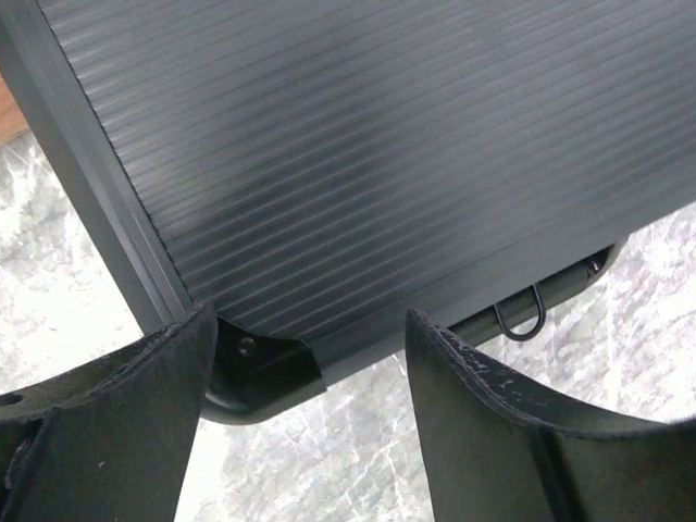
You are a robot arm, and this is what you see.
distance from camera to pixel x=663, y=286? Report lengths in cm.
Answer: approximately 31.4 centimetres
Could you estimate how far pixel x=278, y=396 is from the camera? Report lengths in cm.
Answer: approximately 15.8 centimetres
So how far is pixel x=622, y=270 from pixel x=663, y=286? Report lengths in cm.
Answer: approximately 3.5 centimetres
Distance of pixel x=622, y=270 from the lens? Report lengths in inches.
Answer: approximately 12.0 inches
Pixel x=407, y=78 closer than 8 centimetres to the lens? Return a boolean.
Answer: false
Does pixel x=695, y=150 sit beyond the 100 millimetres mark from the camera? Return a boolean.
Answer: true
